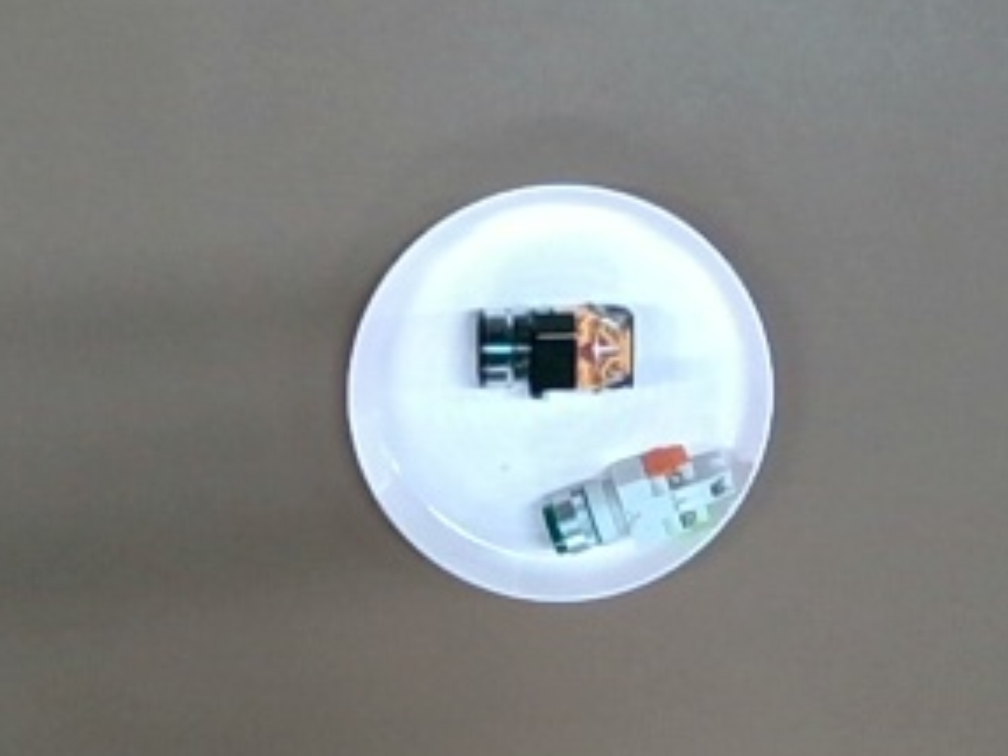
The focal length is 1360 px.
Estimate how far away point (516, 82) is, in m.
0.578
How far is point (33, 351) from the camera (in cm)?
60.1
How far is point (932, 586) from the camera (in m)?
0.631
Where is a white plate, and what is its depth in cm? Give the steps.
Location: (460, 456)
Endpoints: (348, 393), (771, 393)
Size in the image = 771 - 348 = 423 px
Actual size ~ 18.6 cm
Distance from the camera = focal length * actual size / size in the image = 1360 * 18.6 / 423 = 59.8 cm
